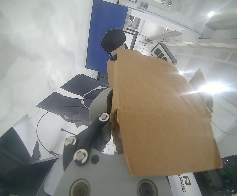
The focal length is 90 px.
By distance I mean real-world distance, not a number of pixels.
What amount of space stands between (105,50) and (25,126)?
2.360ft

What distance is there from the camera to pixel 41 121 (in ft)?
4.14

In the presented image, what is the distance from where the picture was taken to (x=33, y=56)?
7.14 inches

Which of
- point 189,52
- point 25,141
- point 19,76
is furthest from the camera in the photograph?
point 189,52

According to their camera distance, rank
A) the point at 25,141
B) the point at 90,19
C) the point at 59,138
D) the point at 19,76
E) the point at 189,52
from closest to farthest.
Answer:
the point at 19,76 → the point at 90,19 → the point at 25,141 → the point at 59,138 → the point at 189,52

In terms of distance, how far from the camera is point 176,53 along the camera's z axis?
6.05m

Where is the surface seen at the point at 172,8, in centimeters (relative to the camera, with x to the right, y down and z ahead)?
(311.1, -485.0, 431.6)

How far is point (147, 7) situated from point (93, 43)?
6.56 metres

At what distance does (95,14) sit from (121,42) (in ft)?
1.45

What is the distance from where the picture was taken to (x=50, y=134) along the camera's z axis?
1.56 m

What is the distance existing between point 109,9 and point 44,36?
468 mm

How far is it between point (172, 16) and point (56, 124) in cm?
722.1

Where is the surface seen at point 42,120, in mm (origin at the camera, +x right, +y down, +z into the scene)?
(-1082, 332, 1265)

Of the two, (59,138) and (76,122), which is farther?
(59,138)

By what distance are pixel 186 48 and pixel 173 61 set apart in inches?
298.74

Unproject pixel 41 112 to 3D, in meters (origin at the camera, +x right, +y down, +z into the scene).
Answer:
(-1.016, 0.194, 1.180)

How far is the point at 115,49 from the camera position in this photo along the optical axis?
211mm

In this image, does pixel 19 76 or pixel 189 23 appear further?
pixel 189 23

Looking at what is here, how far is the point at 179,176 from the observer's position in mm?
296

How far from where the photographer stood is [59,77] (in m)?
0.30

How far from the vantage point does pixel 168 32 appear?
5.43 m

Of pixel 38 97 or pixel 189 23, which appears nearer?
pixel 38 97

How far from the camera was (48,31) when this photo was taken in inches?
7.99
